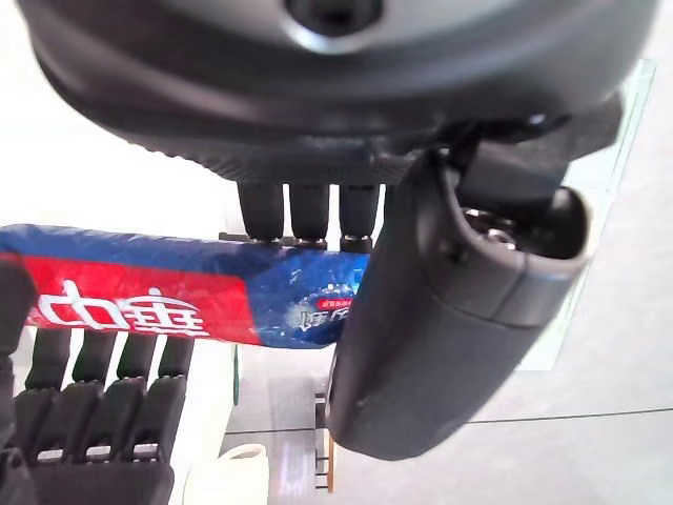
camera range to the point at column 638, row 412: 34.4 in.
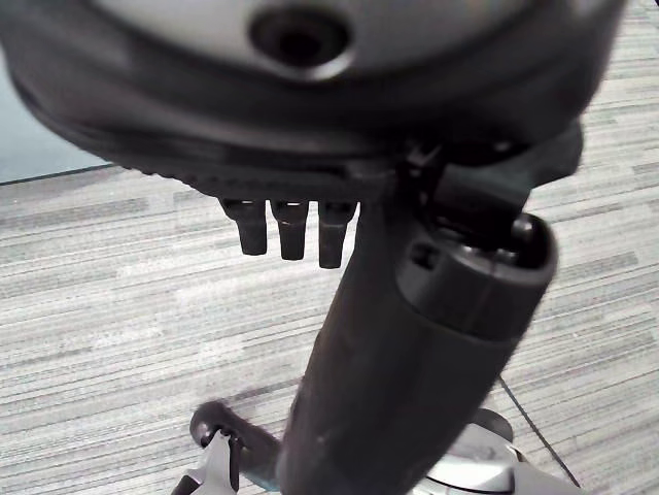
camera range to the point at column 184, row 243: 25.6 in.
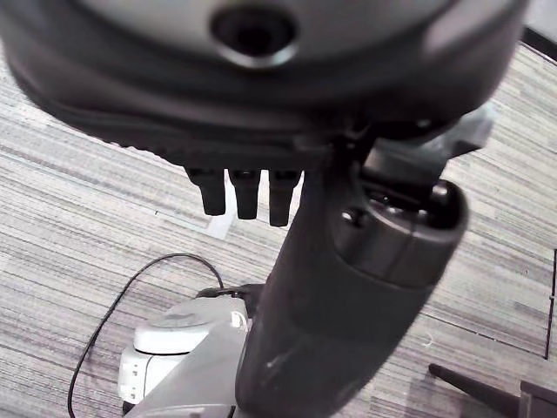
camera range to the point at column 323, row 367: 3.6 in.
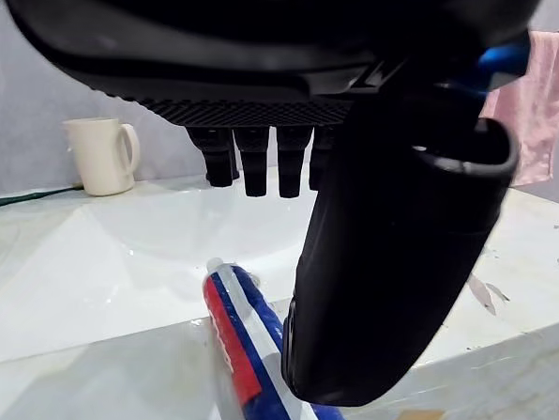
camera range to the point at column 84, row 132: 17.3 in.
